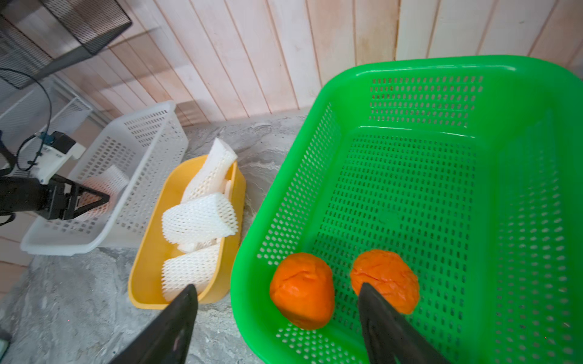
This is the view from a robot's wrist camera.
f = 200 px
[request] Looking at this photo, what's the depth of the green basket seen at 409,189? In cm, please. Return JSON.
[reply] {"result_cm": 28.8}
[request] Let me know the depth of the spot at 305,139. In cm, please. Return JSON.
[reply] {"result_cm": 29.2}
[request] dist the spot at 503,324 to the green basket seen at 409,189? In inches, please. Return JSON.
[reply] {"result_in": 6.0}
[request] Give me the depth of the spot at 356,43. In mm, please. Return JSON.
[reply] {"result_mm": 363}
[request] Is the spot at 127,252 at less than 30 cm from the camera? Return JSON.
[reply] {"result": false}
